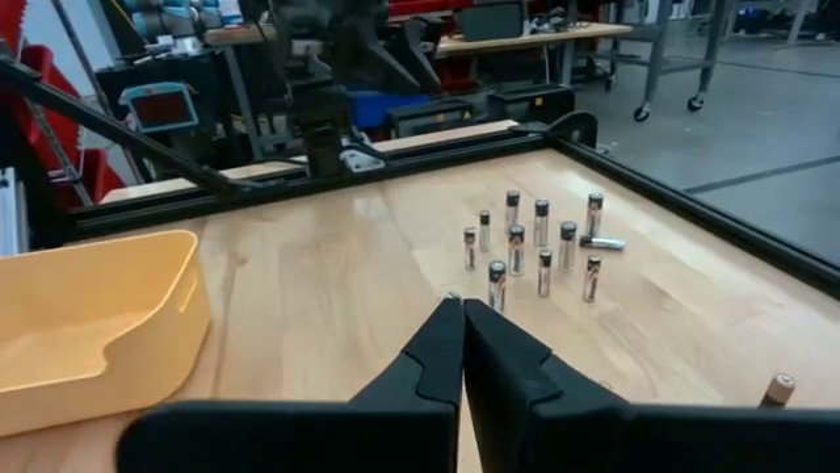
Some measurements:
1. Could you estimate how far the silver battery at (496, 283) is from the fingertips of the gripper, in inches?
9.5 inches
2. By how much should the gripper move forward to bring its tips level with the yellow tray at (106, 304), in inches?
9.8 inches
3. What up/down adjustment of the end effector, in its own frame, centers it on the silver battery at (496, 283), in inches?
Down 3.9 inches
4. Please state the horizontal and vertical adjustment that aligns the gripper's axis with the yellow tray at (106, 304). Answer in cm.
Left 30.5 centimetres and down 14.1 centimetres
